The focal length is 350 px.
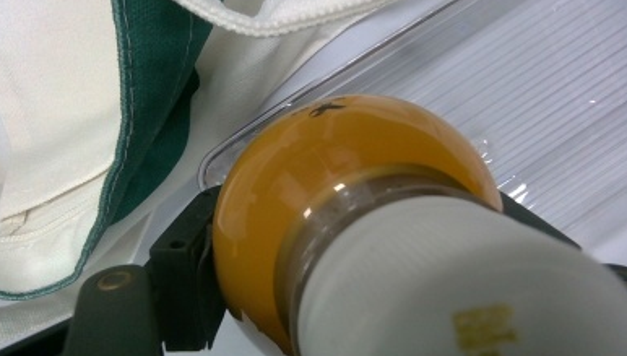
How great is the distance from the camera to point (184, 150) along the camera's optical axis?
14.9 cm

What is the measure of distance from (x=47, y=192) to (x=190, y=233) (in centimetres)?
9.9

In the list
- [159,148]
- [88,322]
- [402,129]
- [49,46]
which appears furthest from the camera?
[49,46]

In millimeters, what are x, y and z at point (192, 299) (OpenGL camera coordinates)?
(-29, -29, -84)

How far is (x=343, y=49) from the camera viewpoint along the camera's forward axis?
0.188m

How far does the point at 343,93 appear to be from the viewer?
191 millimetres

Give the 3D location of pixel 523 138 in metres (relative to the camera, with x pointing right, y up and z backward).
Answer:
(0.125, 0.023, -0.209)

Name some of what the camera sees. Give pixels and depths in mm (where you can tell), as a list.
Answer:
- light bulb [351, 200]
- tray [538, 93]: 207 mm

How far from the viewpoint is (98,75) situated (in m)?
0.172

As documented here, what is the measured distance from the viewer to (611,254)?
23.0 centimetres

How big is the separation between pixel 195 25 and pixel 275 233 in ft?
0.223

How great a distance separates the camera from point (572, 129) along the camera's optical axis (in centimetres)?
21.3

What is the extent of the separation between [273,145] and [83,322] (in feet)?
0.172

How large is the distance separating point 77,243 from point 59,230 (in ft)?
0.055

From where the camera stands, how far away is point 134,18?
0.271ft

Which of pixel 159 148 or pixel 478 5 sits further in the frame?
pixel 478 5

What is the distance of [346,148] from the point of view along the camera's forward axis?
0.262 feet

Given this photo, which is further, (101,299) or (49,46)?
(49,46)
